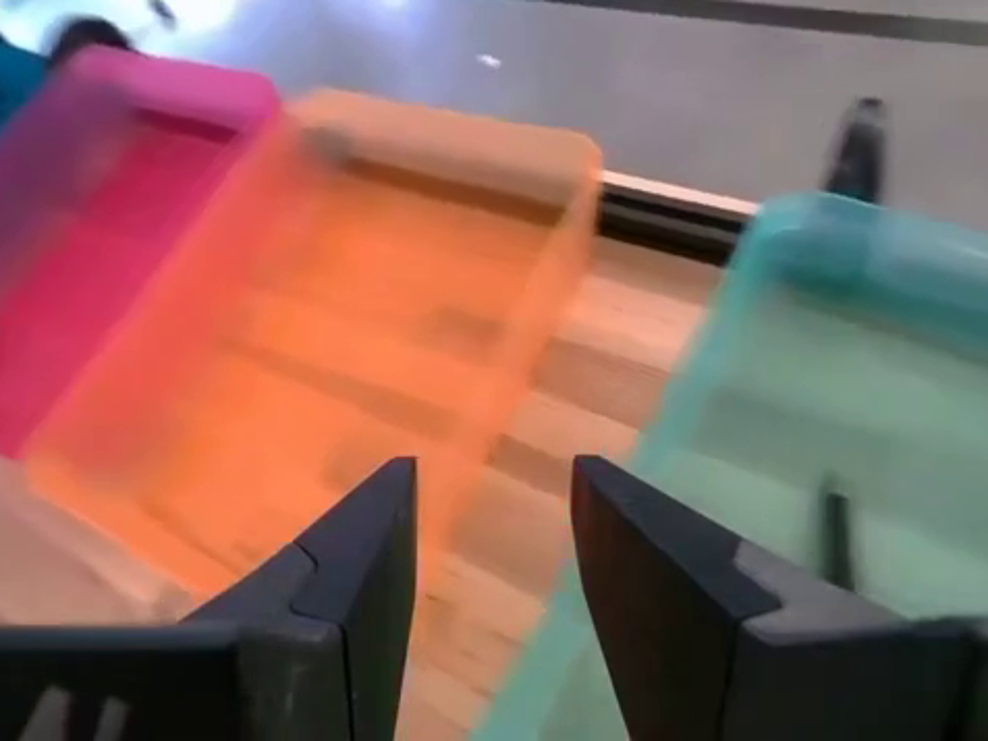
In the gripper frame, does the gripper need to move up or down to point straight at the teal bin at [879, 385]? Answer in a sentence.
The gripper should go down.
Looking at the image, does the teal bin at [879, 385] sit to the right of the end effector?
yes
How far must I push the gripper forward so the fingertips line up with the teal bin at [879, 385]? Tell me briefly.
The teal bin at [879, 385]: 6.9 in.
